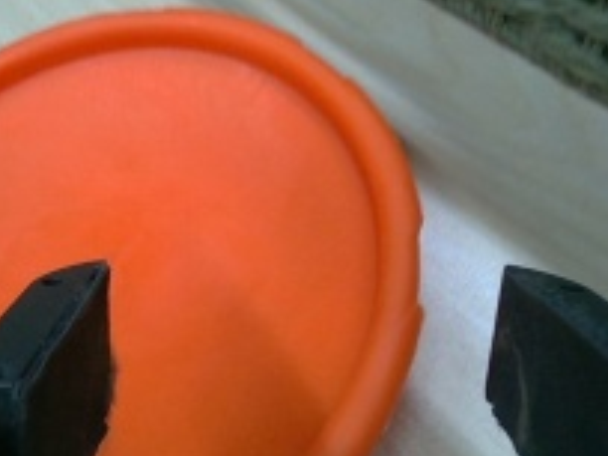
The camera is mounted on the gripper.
[request] need distance point 588,278 to the smooth round orange plastic plate seen at 171,219
a) 4.9 centimetres b) 2.6 centimetres c) 1.4 centimetres d) 9.4 centimetres
[reply] d
[request] How far apart are point 126,365 and point 4,174 in real space, point to point?
a) 3.6 centimetres b) 6.4 centimetres
[reply] b
[request] What's the 3D distance point 385,397 to point 108,159?
a) 9.4 centimetres b) 20.1 centimetres
[reply] a
[request] Please give distance of point 603,64 from point 472,22.
a) 4.0 centimetres b) 5.7 centimetres c) 1.9 centimetres d) 2.8 centimetres
[reply] a
[request] Camera distance of the smooth round orange plastic plate seen at 171,219?
a) 15.7 centimetres b) 33.4 centimetres
[reply] a
[request] does point 472,22 exceed 7.6 centimetres in distance from the camera
a) Yes b) No
[reply] a
